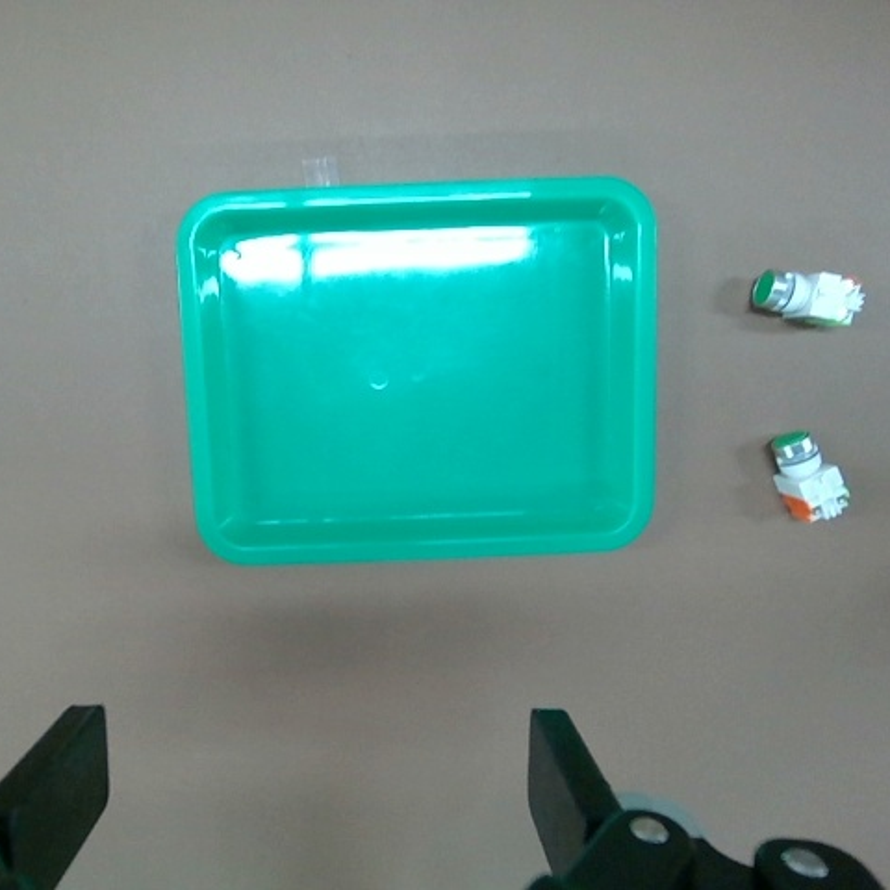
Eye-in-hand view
Question: how wide the green tray at (416,390) is?
Answer: about 343mm

Question: distance camera the green tray at (416,390)
Answer: about 549mm

